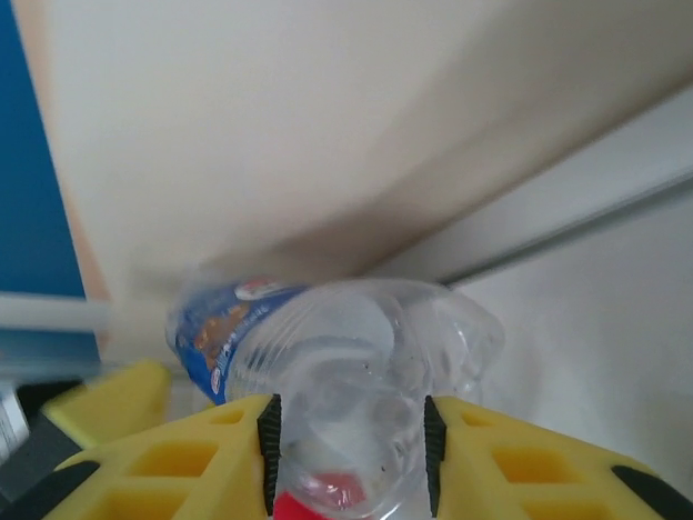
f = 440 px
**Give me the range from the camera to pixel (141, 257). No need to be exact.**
211 mm, roughly.

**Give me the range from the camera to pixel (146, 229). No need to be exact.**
181 mm, roughly.

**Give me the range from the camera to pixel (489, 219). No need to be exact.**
137 mm, roughly.

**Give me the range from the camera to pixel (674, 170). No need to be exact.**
88 mm, roughly.

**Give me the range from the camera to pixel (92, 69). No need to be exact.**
96 mm, roughly.

